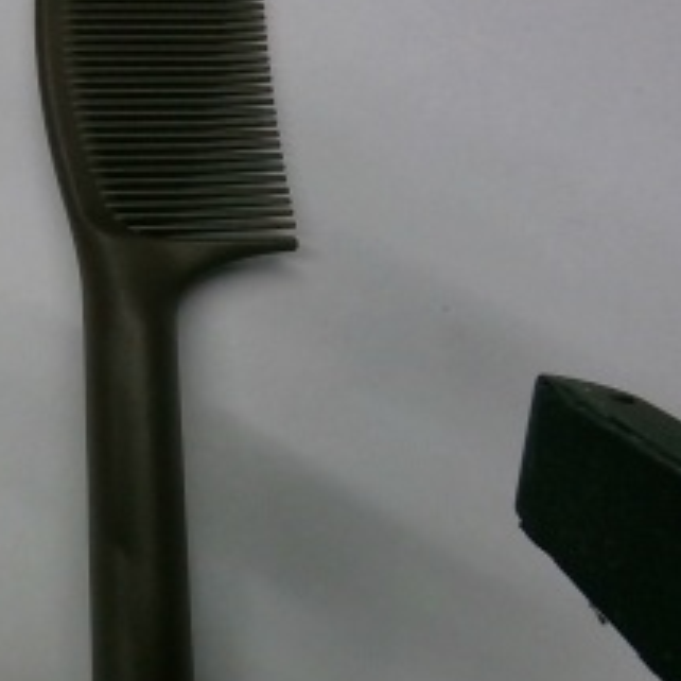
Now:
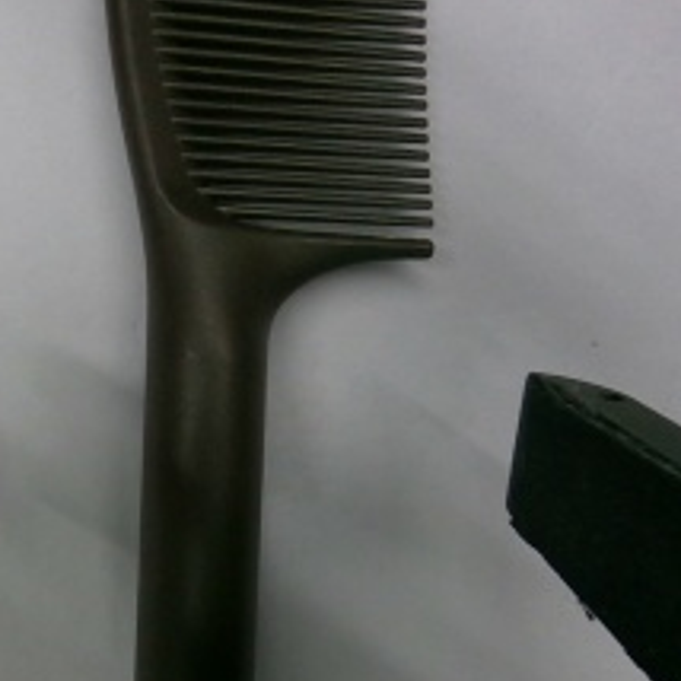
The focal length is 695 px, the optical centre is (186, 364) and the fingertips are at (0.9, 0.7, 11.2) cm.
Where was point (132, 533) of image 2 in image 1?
[84, 527]
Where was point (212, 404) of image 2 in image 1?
[133, 385]
